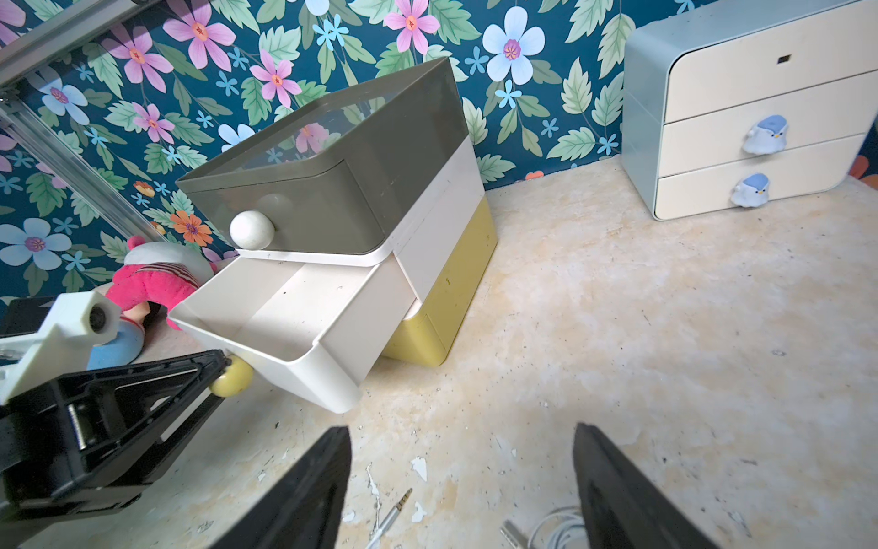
Find the displacement vector from the gripper fingertips to the yellow bottom tier, in centimetres, with components along the camera axes, x right, y down, z forward.
=> (-2.9, 1.2, 19.0)
